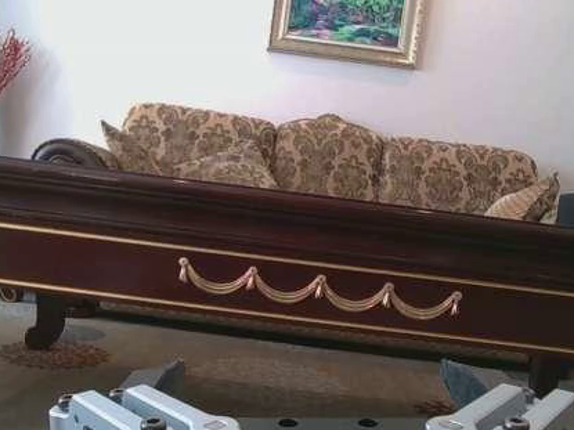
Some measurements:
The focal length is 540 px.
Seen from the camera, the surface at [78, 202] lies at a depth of 86 cm.
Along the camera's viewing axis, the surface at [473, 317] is 86 cm out.
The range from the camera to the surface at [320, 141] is 266 cm.
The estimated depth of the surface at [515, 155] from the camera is 263 cm.
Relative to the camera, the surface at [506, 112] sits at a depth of 293 cm.
